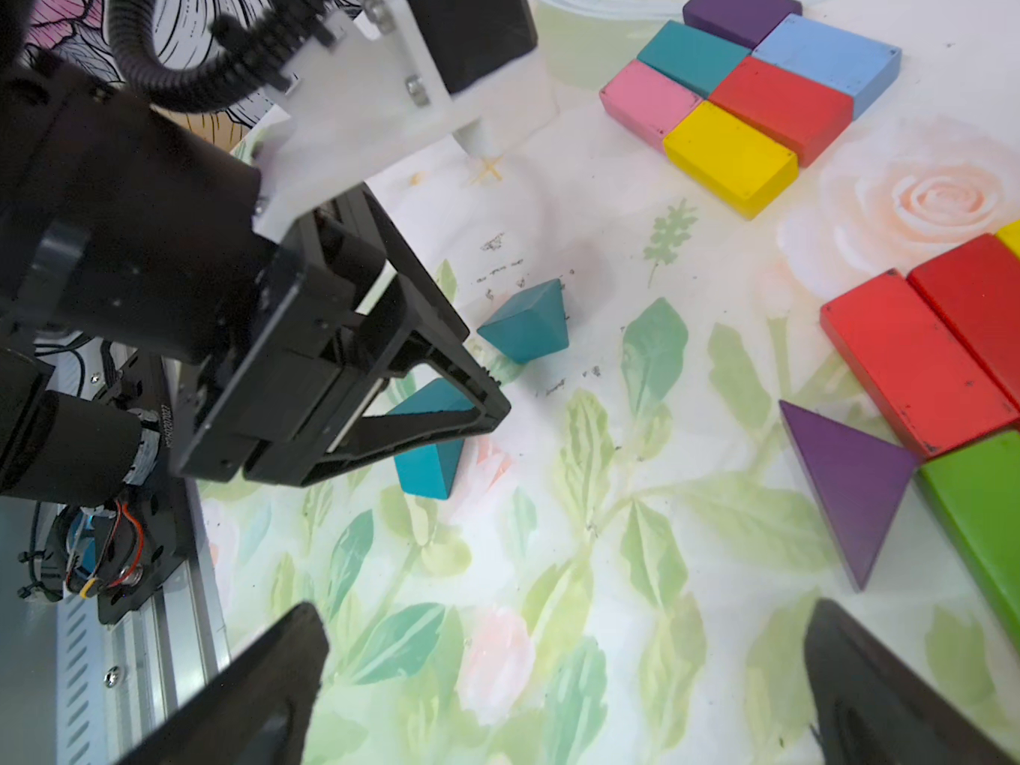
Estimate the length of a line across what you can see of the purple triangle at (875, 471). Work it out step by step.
Real span ≈ 3.1 cm
Edges: (816, 497), (915, 454)
Span in pixels = √((915 - 816)² + (497 - 454)²) = 108 px
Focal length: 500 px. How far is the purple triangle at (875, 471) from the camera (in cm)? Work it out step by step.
Distance from the camera = focal length × real span / span in pixels = 500 × 3.1 / 108 = 14.4 cm
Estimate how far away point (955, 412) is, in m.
0.161
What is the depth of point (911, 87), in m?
0.227
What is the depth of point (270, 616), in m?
0.263
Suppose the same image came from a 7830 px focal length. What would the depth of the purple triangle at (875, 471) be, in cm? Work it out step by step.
Distance from the camera = focal length × real span / span in pixels = 7830 × 3.1 / 108 = 224.8 cm
